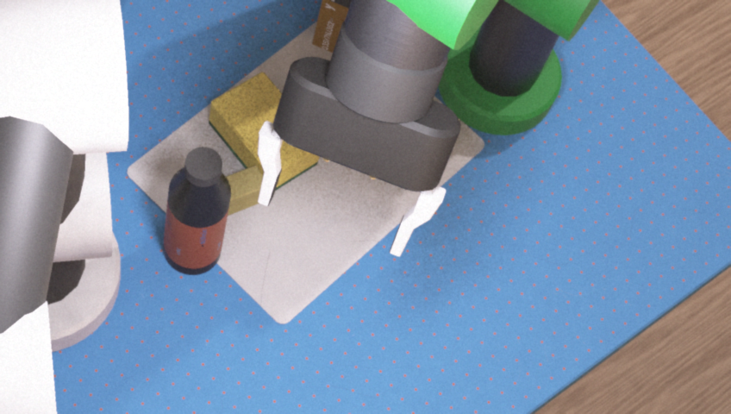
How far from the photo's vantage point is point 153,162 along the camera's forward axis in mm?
1337

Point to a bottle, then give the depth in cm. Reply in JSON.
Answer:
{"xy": [196, 213], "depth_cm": 118.7}

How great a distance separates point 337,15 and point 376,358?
1.078ft

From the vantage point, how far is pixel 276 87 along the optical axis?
1348 millimetres

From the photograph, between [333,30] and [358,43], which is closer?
[358,43]

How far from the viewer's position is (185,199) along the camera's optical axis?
1.181m

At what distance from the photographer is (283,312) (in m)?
1.291

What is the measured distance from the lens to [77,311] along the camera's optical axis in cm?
122.4

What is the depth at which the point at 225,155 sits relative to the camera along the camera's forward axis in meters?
1.352

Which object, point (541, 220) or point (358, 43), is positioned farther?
point (541, 220)

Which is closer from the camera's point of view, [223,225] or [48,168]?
[48,168]

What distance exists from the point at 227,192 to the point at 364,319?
192mm

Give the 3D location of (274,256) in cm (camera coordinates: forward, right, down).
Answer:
(131.4, -8.3, 4.5)

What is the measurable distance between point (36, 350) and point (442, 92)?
2.328ft

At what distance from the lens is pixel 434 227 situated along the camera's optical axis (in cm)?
135.6

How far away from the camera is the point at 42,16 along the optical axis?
78.0 cm

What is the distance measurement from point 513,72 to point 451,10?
0.500 m

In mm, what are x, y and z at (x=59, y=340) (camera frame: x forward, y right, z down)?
(1218, -259, 113)
